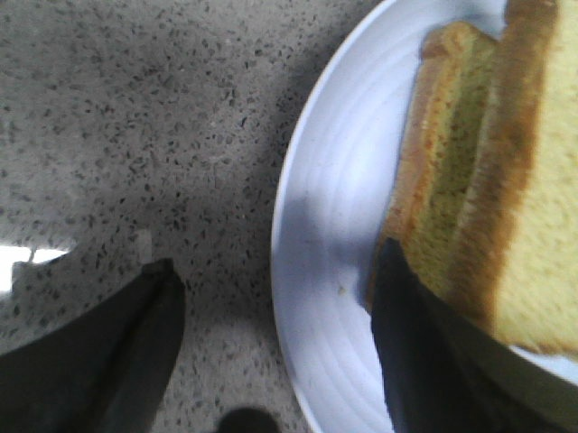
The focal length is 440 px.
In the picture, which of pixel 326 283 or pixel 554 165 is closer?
pixel 554 165

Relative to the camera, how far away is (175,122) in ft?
0.54

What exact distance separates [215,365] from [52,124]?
0.342ft

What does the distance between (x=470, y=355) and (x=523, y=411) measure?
1.4 centimetres

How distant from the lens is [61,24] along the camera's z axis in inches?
6.00

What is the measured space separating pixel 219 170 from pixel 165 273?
0.07 m

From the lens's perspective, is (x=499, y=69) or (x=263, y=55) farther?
(x=263, y=55)

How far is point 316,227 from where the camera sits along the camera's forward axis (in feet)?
0.56

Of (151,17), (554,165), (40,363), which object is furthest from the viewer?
(151,17)

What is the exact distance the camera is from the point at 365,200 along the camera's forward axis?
184 mm

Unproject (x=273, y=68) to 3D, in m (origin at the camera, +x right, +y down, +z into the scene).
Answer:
(-0.007, -0.051, 0.175)

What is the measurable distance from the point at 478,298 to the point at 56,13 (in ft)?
0.54

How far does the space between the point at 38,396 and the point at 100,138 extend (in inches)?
4.38

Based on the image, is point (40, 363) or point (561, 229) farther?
point (561, 229)

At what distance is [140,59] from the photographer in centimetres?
16.0

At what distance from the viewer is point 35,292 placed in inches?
5.92

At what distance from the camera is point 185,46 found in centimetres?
16.5

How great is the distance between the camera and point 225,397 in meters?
0.17

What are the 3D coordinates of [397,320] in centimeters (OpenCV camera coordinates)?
(2.5, 2.9, 10.4)

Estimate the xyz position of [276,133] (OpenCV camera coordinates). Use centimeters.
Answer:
(-0.5, -2.5, 17.6)

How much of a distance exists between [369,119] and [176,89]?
7.7 cm

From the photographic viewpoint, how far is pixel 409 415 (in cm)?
9.4

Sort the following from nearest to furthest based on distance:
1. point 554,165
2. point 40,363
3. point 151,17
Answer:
point 40,363
point 554,165
point 151,17
